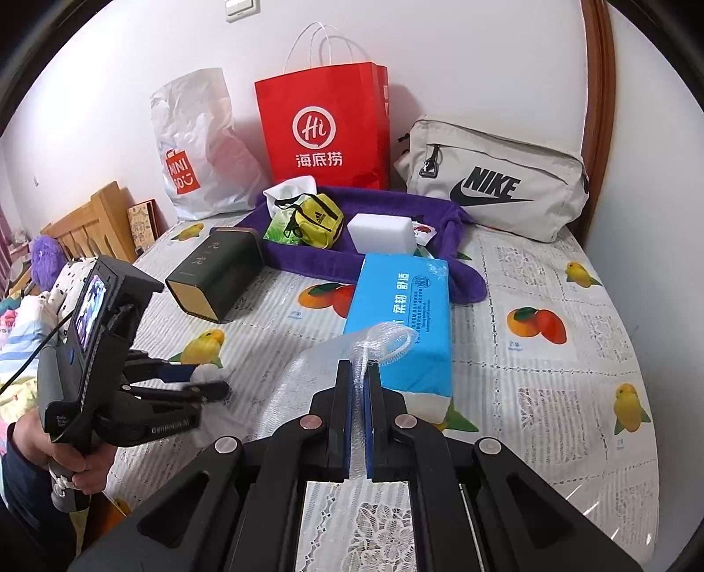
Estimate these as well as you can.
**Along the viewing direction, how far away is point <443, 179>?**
About 41.2 centimetres from the camera.

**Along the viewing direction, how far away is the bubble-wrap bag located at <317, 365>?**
About 13.5 centimetres from the camera.

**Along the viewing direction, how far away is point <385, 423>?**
About 7.6 centimetres from the camera.

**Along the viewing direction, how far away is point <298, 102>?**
About 38.4 centimetres from the camera.

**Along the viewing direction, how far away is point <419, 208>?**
About 44.5 centimetres from the camera.

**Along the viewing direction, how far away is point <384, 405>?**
About 8.7 centimetres from the camera.

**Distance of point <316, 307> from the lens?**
About 31.3 centimetres.

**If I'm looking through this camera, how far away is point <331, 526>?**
Estimated at 14.6 centimetres.

